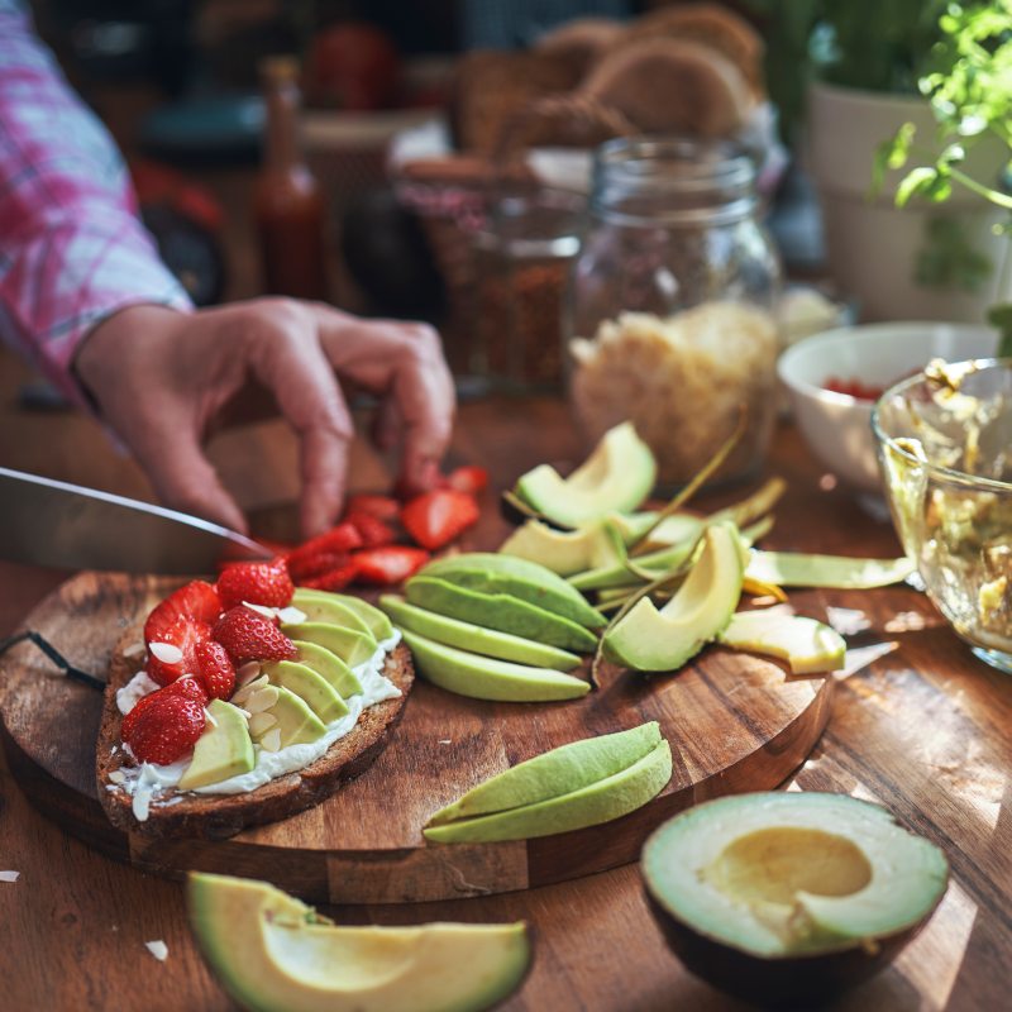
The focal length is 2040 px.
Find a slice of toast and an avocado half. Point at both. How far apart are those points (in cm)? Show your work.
Slice of toast: pixel (252, 802), depth ≈ 69.7 cm
Avocado half: pixel (788, 891), depth ≈ 64.7 cm
Gap across the image ≈ 17.7 cm
Depth gap = 69.7 - 64.7 = 5.0 cm
Straight-line distance = √(gap across the image² + depth gap²) = √(17.7² + 5.0²) = 18.4 cm
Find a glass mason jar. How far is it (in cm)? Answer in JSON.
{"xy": [676, 305], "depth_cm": 100.1}
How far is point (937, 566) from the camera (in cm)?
79.4
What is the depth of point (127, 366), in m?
0.91
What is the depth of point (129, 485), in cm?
103.3
